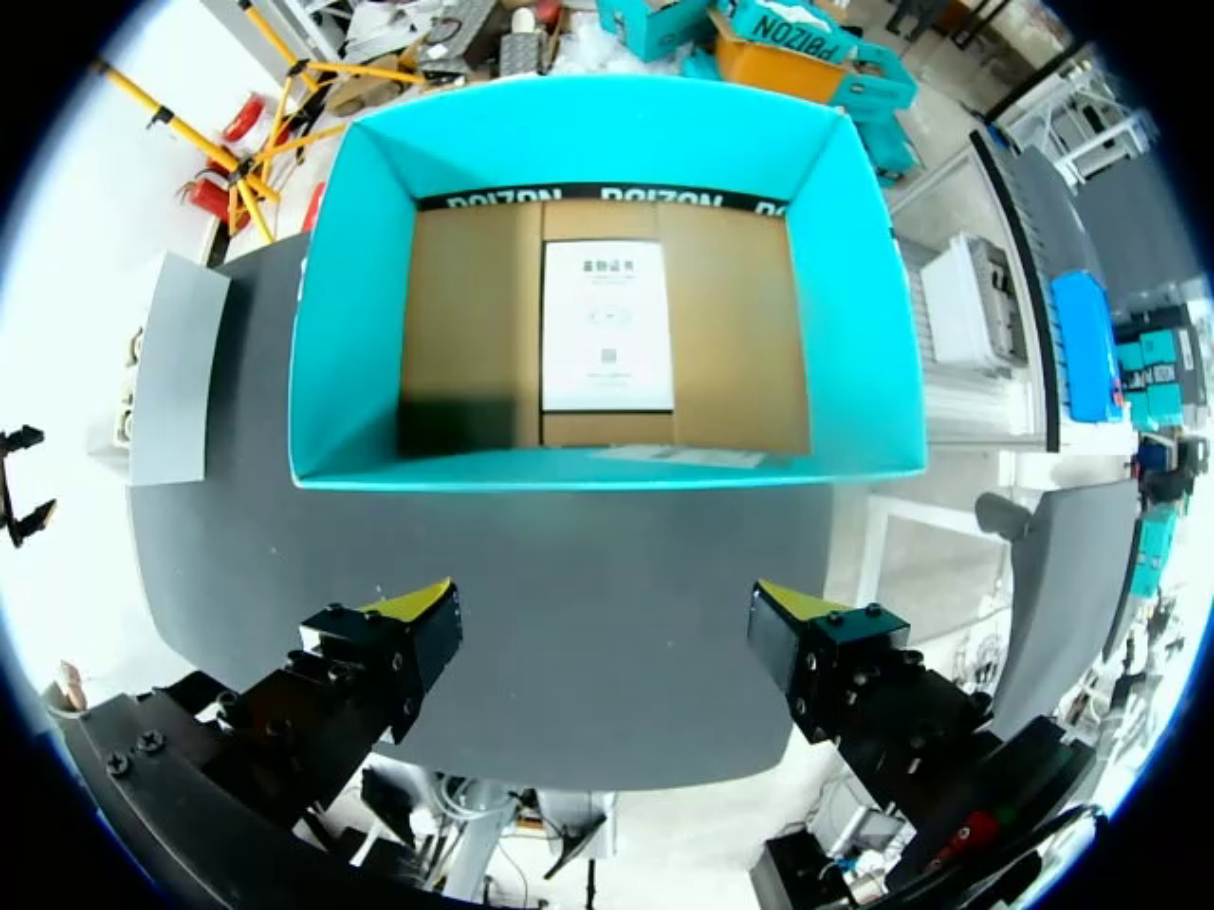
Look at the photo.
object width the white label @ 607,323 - 4.5 in
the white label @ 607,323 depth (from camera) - 13.7 in
